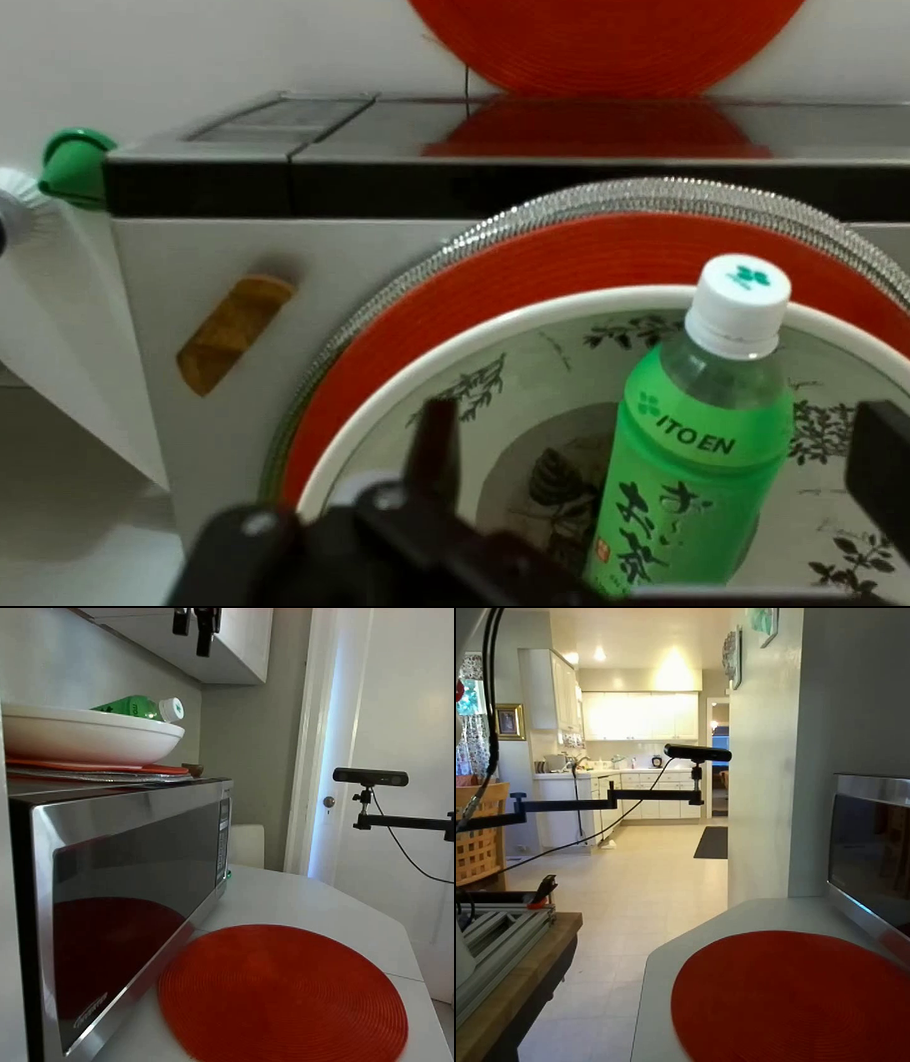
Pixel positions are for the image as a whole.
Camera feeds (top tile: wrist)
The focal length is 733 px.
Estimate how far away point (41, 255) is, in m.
0.659
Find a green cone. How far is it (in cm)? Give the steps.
Location: (77, 169)
Endpoints: (70, 203), (84, 128)
Span in the image = √((84 − 70)² + (203 − 128)²) = 76 px
Physical span ≈ 6.5 cm
Depth = focal length × physical span / span in the image = 733 × 6.5 / 76 = 62.7 cm
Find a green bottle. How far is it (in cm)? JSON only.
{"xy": [698, 465], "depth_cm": 25.3}
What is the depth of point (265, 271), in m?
0.352
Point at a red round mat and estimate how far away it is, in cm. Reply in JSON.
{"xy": [520, 255], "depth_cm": 32.8}
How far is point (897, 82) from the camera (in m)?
0.612
